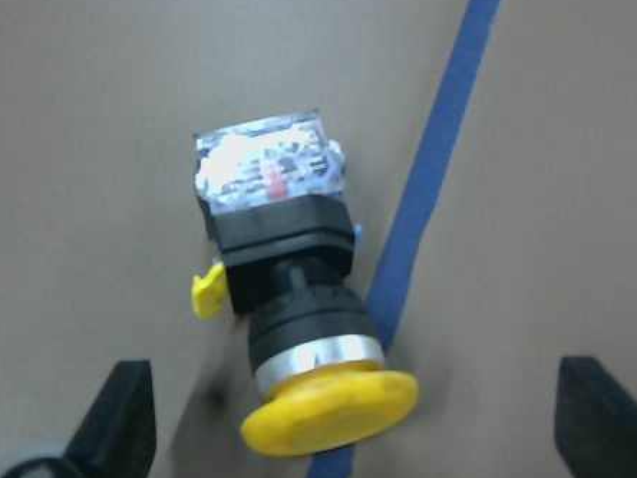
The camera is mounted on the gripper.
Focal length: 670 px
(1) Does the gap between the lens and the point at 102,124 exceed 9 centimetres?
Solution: Yep.
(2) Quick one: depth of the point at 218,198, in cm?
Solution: 15.8 centimetres.
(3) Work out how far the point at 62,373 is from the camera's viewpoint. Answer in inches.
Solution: 6.6 inches.
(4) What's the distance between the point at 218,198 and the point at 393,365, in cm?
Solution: 6.1 centimetres.
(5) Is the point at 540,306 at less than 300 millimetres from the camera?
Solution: Yep.
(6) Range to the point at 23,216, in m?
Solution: 0.186 metres.
